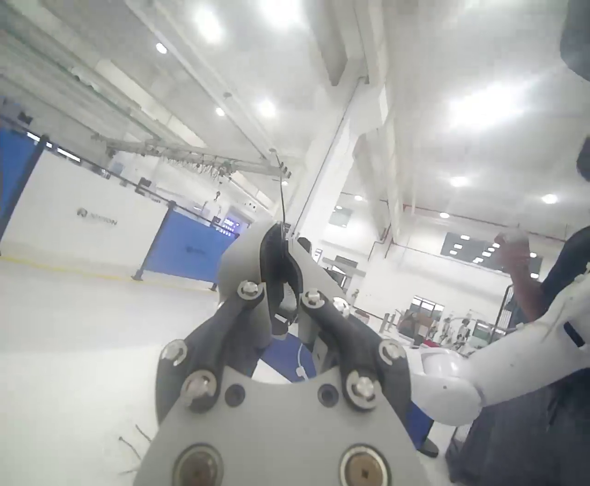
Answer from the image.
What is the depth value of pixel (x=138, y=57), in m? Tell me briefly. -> From the lens, pixel (x=138, y=57) is about 3.93 m away.
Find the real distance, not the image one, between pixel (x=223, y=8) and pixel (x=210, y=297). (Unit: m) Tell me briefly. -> The real-world distance between pixel (x=223, y=8) and pixel (x=210, y=297) is approximately 4.64 m.
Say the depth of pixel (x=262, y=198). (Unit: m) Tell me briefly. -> From the lens, pixel (x=262, y=198) is about 6.47 m away.
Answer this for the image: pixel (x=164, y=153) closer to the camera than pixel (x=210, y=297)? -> No.
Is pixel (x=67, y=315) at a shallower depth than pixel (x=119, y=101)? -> Yes.
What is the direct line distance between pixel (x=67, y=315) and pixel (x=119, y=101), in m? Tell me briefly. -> The 3D distance between pixel (x=67, y=315) and pixel (x=119, y=101) comes to 4.81 m.
